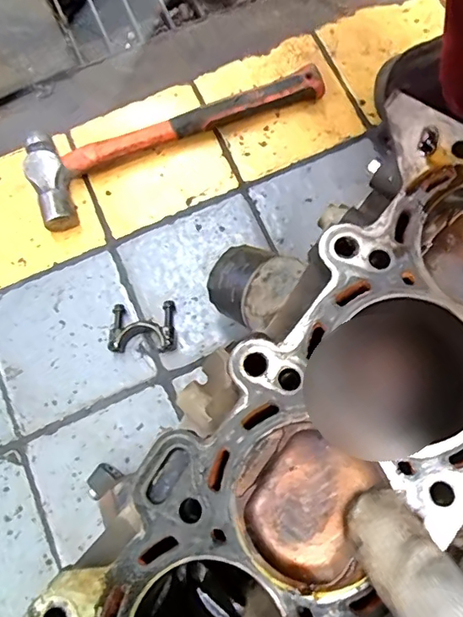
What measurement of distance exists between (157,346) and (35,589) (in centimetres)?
24.4

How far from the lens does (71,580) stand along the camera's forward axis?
0.222 meters

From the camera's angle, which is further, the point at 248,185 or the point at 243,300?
the point at 248,185

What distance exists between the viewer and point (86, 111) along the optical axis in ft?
1.900

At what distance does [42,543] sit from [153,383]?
0.177m

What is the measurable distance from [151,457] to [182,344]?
260mm

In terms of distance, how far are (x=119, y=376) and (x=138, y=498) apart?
0.269m

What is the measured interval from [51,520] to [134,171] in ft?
1.193

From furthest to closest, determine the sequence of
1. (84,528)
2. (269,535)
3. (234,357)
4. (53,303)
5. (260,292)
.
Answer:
(53,303)
(84,528)
(260,292)
(234,357)
(269,535)

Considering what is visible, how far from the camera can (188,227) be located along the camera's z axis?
52.0 cm

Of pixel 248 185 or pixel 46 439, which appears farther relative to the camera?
pixel 248 185

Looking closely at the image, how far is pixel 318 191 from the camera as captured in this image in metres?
0.525

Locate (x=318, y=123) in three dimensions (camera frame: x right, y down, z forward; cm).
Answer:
(9.6, -20.6, 54.3)

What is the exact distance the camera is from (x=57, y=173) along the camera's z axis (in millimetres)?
511

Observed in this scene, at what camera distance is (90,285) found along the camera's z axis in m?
0.510

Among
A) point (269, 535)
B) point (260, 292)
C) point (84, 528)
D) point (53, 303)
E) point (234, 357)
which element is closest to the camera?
point (269, 535)

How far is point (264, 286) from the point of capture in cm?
37.4

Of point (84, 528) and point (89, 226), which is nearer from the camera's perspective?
point (84, 528)

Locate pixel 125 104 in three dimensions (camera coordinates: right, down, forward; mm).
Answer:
(-123, -237, 567)

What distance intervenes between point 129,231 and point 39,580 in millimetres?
347

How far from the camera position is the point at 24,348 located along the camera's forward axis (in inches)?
19.59

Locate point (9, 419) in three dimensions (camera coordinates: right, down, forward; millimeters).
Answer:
(-219, 110, 482)

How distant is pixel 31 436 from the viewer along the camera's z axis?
478 mm
